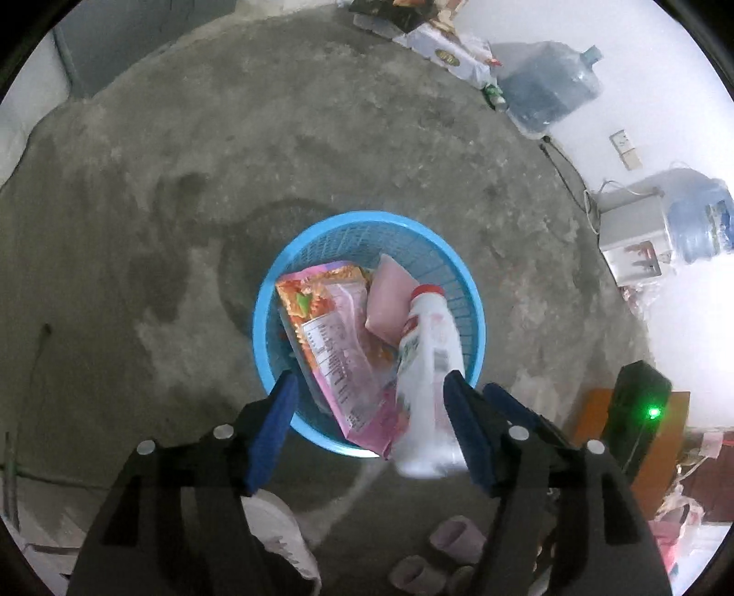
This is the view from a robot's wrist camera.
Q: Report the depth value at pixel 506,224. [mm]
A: about 655mm
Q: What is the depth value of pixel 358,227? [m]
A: about 0.288m
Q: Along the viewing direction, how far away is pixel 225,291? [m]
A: about 0.423m
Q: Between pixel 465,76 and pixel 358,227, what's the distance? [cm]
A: about 88.1cm
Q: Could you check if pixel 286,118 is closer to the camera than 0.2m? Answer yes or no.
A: no
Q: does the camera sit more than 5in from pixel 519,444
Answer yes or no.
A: no
